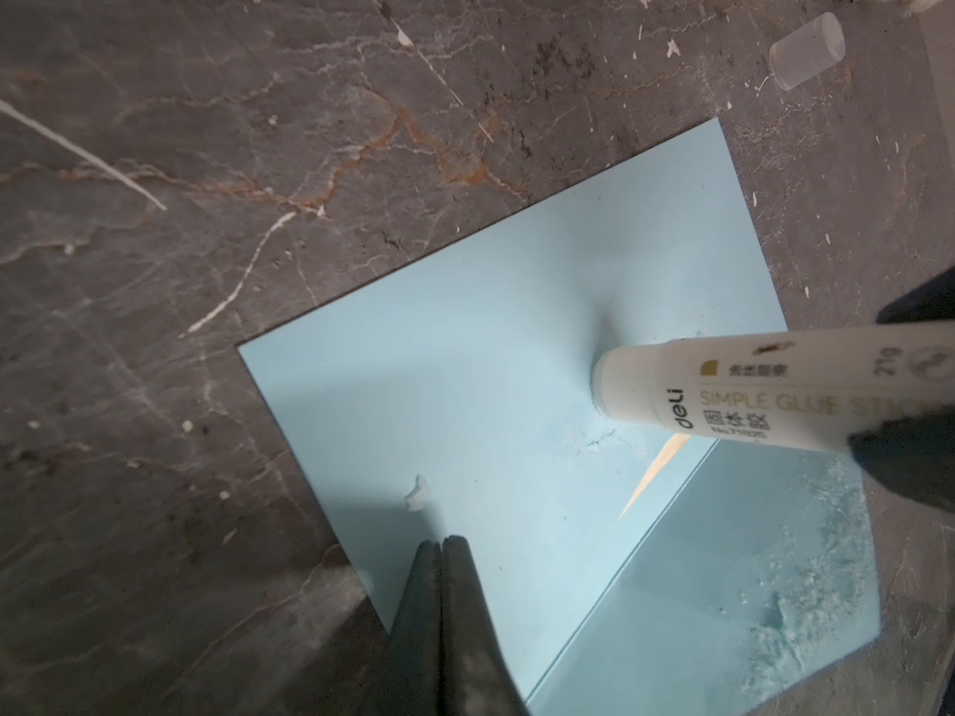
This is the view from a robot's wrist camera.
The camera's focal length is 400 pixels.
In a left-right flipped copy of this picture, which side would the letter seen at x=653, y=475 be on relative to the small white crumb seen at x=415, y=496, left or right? left
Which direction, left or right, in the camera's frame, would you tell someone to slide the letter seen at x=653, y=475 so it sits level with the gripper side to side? left
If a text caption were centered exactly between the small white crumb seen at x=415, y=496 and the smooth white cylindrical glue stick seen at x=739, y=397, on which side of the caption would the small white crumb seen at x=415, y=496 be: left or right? left
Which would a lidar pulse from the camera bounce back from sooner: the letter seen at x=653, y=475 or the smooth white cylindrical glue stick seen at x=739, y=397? the smooth white cylindrical glue stick
